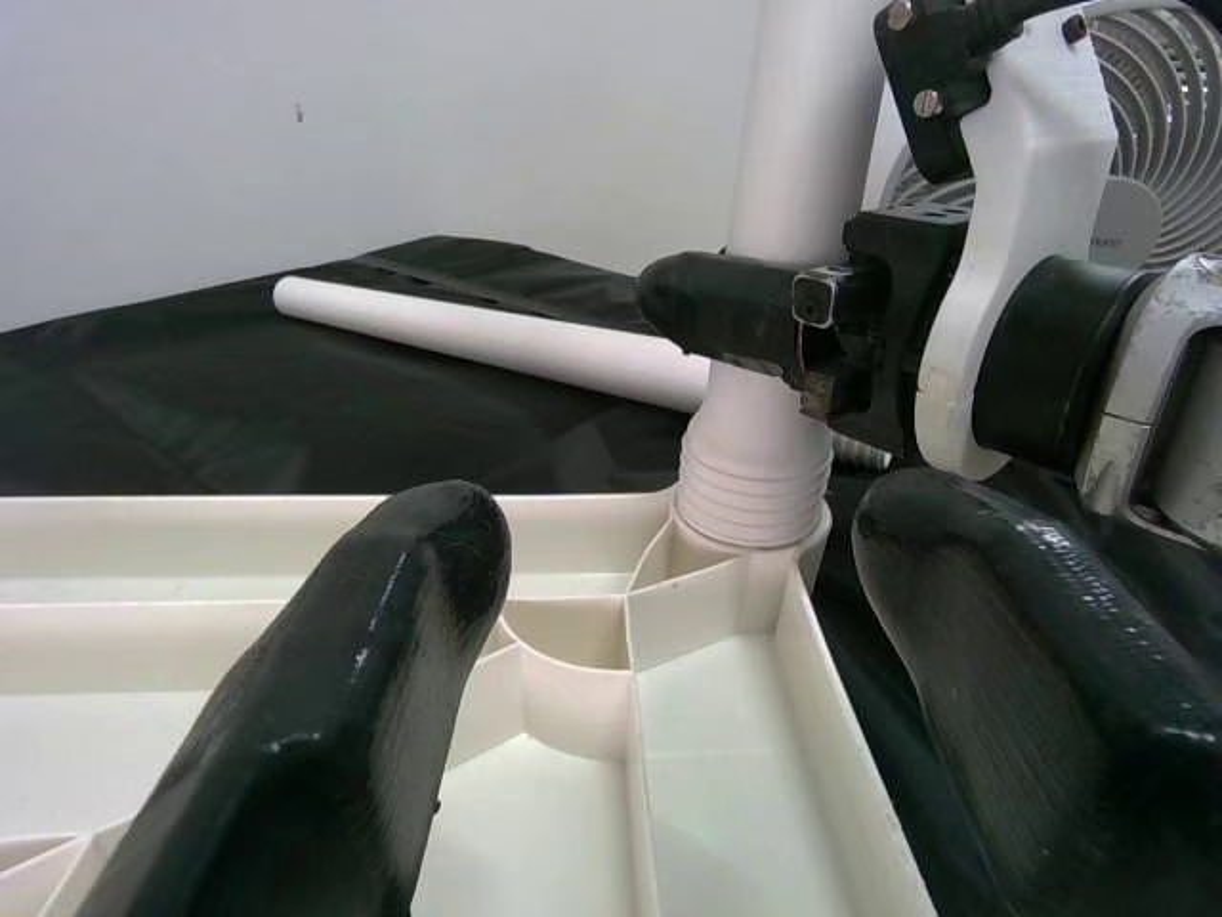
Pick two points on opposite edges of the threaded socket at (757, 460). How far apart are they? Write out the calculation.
Physical span: about 4.4 cm
Endpoints: (682, 451), (828, 470)
Apparent span = sqrt((828 - 682)^2 + (470 - 451)^2) = 147 px
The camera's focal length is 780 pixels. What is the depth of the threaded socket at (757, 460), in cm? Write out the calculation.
Depth = focal length * physical span / apparent span = 780 * 4.4 / 147 = 23.3 cm
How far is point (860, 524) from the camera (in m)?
0.103
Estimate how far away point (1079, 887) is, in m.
0.061
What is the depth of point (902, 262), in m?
0.154
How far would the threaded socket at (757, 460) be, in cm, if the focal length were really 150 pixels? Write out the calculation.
Depth = focal length * physical span / apparent span = 150 * 4.4 / 147 = 4.5 cm
